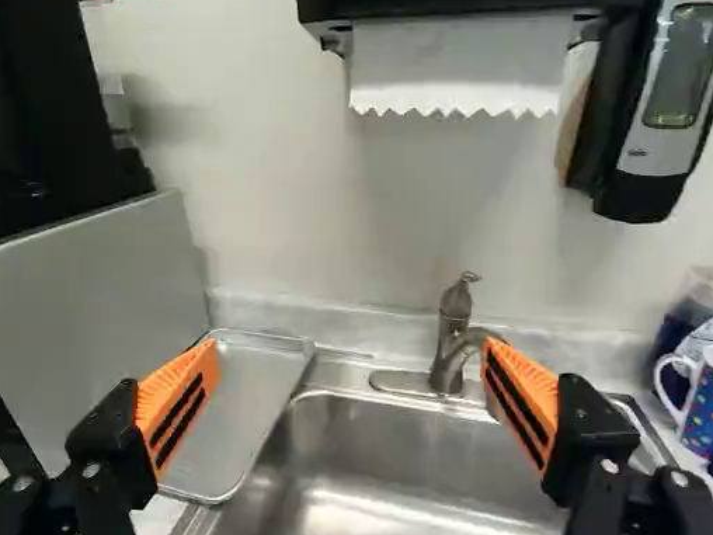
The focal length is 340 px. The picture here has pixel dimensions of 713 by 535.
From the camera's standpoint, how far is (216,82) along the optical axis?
0.555m

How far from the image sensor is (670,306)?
0.564 metres

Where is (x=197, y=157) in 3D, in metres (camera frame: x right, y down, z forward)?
(-0.297, -0.204, 0.618)

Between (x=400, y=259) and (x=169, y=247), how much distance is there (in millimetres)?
407

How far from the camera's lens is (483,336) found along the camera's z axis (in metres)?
0.407

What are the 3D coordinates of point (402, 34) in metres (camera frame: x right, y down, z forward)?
(0.043, -0.222, 0.322)

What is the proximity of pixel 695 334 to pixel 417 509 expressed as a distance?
20.07 inches

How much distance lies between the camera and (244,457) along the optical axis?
463 mm

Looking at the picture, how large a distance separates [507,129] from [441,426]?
47.7cm

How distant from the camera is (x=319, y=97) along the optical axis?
1.759 feet

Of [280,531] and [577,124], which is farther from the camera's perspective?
[280,531]

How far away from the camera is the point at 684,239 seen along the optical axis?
1.703 ft

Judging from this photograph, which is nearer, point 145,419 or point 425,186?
point 145,419

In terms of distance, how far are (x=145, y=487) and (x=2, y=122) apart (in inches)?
18.36

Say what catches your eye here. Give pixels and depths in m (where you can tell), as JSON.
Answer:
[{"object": "microwave", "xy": [97, 320], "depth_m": 0.443}, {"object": "metal tray", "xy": [253, 405], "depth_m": 0.551}, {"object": "tap", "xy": [454, 333]}]

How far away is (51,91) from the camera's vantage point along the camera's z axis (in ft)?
1.269

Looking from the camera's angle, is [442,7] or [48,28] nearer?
[442,7]

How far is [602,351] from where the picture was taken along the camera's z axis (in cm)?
59.0
